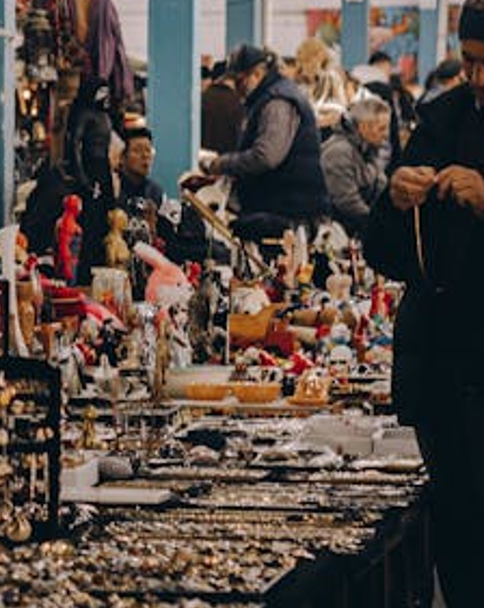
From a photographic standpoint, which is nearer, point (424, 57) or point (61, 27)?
point (61, 27)

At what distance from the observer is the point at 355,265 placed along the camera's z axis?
10498mm

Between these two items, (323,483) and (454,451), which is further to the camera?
(323,483)

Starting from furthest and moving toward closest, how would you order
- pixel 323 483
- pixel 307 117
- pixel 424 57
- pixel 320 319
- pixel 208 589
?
1. pixel 424 57
2. pixel 307 117
3. pixel 320 319
4. pixel 323 483
5. pixel 208 589

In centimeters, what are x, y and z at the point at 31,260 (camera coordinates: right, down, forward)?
(-62, -13, 766)

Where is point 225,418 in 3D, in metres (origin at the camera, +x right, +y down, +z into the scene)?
(-0.04, 0.31, 7.07)

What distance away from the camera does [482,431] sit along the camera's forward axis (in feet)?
16.0

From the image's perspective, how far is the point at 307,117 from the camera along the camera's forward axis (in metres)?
10.8

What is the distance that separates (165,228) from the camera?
32.6 feet

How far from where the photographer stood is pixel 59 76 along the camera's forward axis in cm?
1035

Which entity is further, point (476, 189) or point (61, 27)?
point (61, 27)

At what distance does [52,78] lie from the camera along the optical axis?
10292 mm

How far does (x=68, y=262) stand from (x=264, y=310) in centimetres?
93

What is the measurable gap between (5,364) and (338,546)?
74 centimetres

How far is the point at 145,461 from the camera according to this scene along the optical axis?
615 centimetres

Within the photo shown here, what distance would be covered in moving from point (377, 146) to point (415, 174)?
7.22 meters

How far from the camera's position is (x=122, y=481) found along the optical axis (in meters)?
5.85

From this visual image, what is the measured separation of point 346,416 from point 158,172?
7.46 meters

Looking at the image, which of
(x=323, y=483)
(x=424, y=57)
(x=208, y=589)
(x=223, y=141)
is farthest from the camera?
(x=424, y=57)

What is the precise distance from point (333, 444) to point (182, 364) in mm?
1454

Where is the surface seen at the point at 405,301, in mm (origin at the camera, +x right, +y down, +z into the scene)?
(315, -4, 5065)

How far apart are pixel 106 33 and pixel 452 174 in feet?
18.9

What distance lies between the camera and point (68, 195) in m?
9.31
